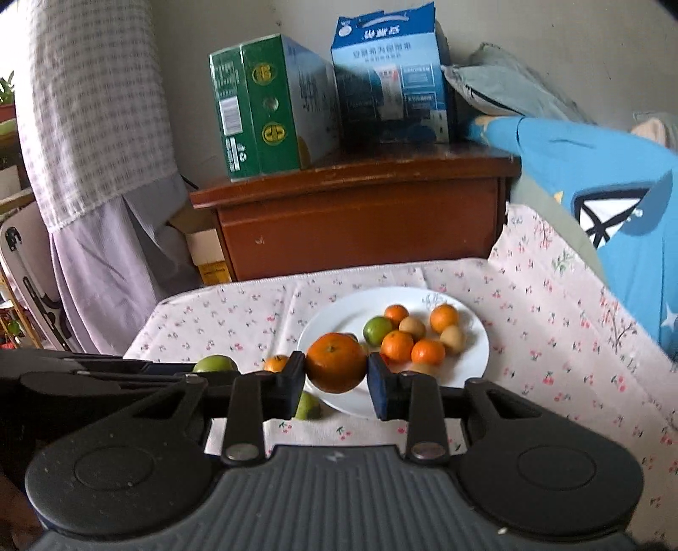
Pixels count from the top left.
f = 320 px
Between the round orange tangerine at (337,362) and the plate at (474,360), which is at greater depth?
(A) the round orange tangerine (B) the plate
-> (B)
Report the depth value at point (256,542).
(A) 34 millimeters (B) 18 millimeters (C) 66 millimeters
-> (A)
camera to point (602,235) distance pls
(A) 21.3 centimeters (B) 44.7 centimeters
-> (A)
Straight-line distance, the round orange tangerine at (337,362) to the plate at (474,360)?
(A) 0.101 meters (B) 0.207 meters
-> (B)
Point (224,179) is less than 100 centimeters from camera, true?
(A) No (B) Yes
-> (B)
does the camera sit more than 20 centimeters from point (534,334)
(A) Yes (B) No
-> (A)
